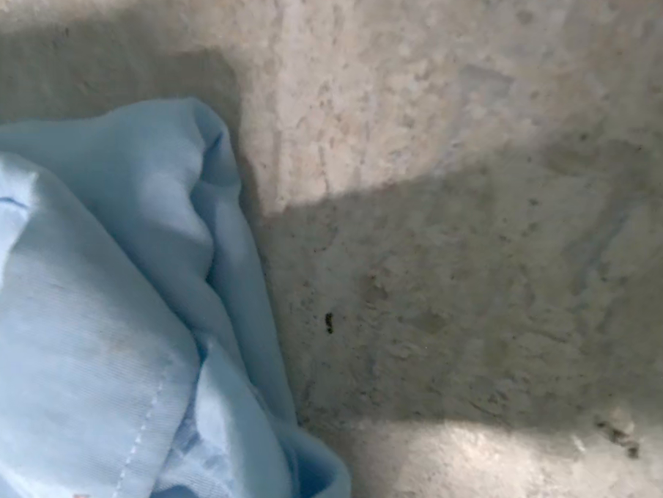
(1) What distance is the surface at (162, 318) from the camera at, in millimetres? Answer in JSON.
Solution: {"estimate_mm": 93}
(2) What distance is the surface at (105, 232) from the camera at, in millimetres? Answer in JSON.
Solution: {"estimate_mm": 95}
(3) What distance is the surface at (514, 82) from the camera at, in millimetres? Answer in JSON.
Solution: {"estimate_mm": 86}
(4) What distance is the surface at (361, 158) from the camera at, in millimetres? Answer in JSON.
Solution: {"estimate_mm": 99}
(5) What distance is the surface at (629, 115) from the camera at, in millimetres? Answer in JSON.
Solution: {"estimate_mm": 81}
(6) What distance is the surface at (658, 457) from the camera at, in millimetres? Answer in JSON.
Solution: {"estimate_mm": 92}
